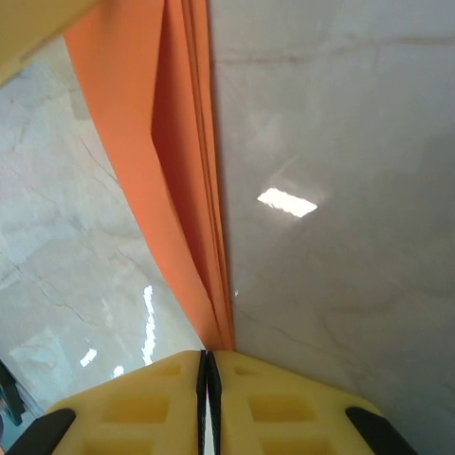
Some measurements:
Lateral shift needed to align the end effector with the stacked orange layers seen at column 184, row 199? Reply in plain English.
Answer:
For the fingers to line up with the stacked orange layers seen at column 184, row 199, the hand should shift 0.5 cm left.
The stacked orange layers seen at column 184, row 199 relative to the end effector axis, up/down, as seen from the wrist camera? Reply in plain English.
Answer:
In the wrist camera image, the vertical offset of the stacked orange layers seen at column 184, row 199 from the gripper's pointing line is 4.4 cm up.
